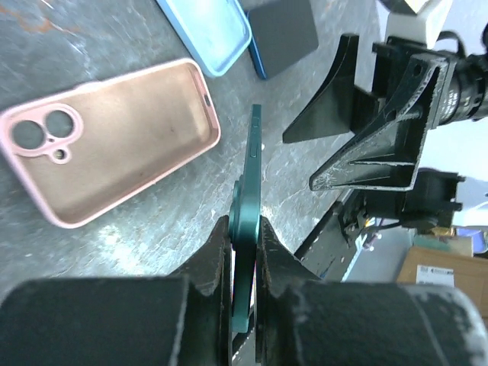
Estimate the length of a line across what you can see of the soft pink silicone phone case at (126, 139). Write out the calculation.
Physical size: about 15.4 cm
Edge pixels: (18, 176), (214, 110)
Size in pixels = sqrt((214 - 18)^2 + (176 - 110)^2) = 207 px
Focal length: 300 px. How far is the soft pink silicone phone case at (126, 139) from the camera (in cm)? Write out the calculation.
Depth = focal length * physical size / size in pixels = 300 * 15.4 / 207 = 22.3 cm
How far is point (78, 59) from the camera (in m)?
0.189
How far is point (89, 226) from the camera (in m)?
0.199
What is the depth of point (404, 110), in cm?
20.7
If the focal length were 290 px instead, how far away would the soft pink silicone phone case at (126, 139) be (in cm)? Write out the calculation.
Depth = focal length * physical size / size in pixels = 290 * 15.4 / 207 = 21.6 cm
